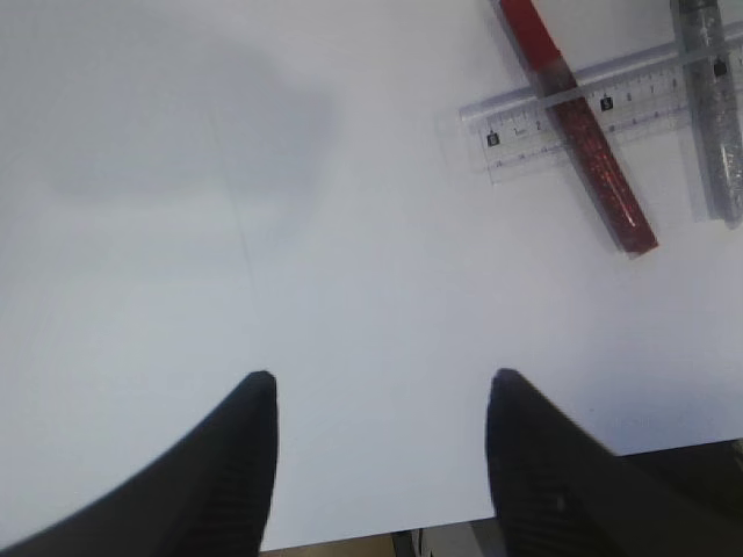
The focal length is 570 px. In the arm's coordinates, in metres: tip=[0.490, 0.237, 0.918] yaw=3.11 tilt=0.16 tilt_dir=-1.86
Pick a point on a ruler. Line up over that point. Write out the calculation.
Ruler: pixel (581, 109)
Going straight down, the gripper lands at: (365, 258)
Offset right in the image ≈ 0.091 m
Offset up in the image ≈ 0.068 m
Image right, in the arm's axes = (cos(yaw), sin(yaw)) = (cos(3.11), sin(3.11)) = (-1.000, 0.032)
Image up, in the arm's axes = (-sin(yaw), cos(yaw)) = (-0.032, -1.000)
Move = offset right × image right + offset up × image up = 0.091 × (-1.000, 0.032) + 0.068 × (-0.032, -1.000) = (-0.093, -0.065) m
Goal = tip + move = (0.490, 0.237) + (-0.093, -0.065) = (0.397, 0.172) m
Length of the move = √((-0.093)² + (-0.065)²) = 0.113 m
Lined up already (within 0.02 m)? 0.113 ≥ 0.02, so no
